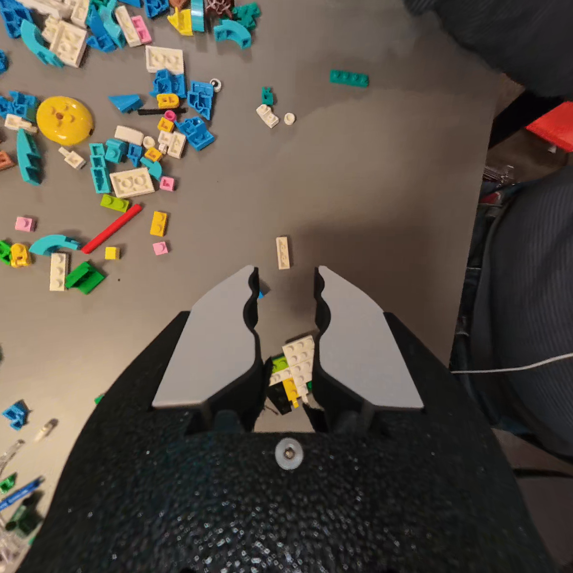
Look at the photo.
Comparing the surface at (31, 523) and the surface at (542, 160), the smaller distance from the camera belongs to the surface at (31, 523).
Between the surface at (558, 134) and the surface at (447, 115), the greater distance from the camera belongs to the surface at (558, 134).
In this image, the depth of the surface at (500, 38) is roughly 7.8 inches.
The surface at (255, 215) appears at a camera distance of 7.2 inches.
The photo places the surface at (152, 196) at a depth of 6.7 inches.
